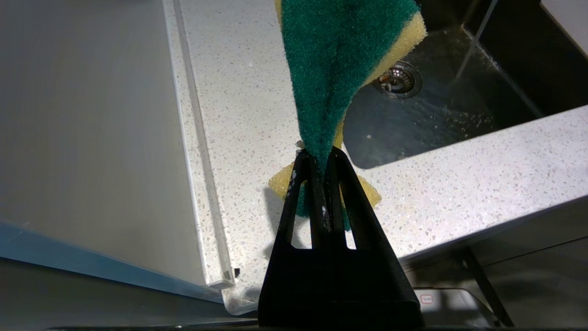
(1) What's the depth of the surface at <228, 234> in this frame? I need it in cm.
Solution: Depth: 30.1 cm.
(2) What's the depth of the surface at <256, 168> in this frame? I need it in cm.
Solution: Depth: 33.6 cm.
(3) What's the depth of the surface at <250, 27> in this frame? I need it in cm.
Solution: Depth: 44.6 cm.
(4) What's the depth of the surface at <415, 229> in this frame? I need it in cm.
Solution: Depth: 28.4 cm.
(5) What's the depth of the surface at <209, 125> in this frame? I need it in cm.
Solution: Depth: 36.5 cm.
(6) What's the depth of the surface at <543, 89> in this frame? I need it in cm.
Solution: Depth: 57.5 cm.
